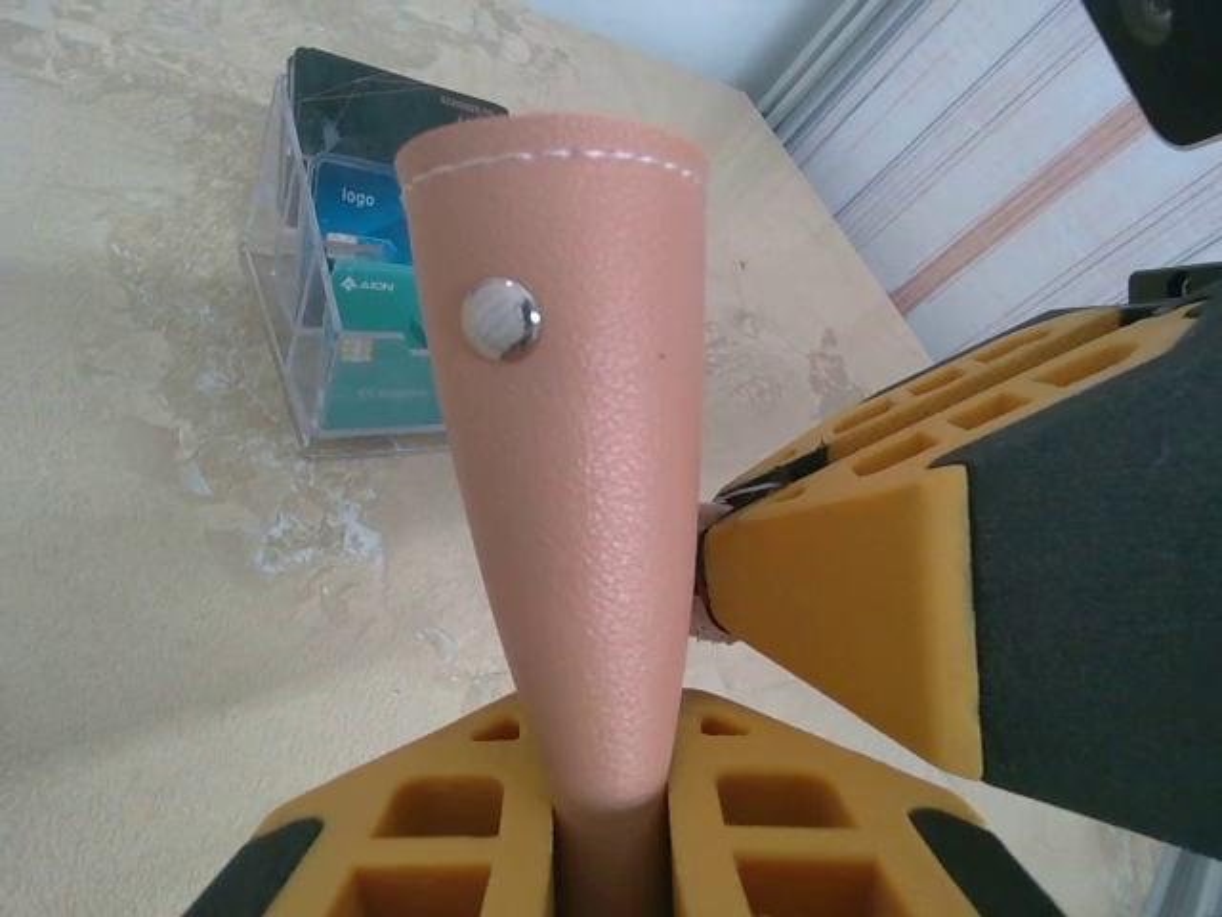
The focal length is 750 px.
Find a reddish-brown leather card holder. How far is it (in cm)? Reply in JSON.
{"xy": [575, 480], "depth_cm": 6.0}
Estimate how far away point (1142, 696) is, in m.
0.072
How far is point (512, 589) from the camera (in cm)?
6.3
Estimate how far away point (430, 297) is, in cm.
6.3
